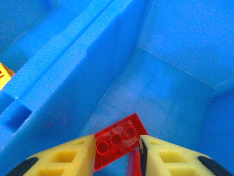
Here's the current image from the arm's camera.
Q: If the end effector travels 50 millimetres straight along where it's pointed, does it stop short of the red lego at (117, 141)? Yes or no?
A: No
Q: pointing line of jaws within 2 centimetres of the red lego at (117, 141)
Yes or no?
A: No
